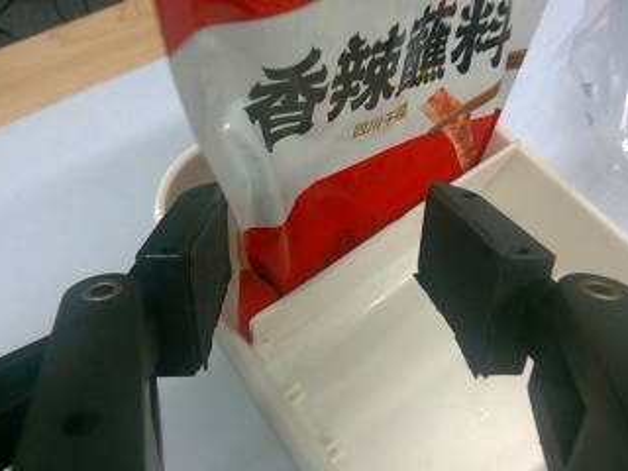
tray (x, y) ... [434, 393]
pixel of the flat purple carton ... flat purple carton not found
